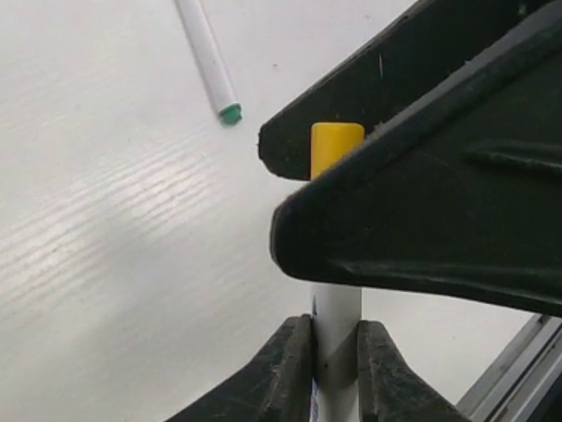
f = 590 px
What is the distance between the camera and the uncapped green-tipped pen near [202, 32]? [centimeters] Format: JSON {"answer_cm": 33.9}
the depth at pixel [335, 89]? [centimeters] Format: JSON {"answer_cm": 14.8}
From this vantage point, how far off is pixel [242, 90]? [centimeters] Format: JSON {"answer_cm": 34.7}
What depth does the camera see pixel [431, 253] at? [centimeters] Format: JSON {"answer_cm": 9.4}
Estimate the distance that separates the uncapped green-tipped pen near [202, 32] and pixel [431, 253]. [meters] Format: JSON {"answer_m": 0.275}
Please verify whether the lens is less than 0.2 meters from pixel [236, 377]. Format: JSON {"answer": true}
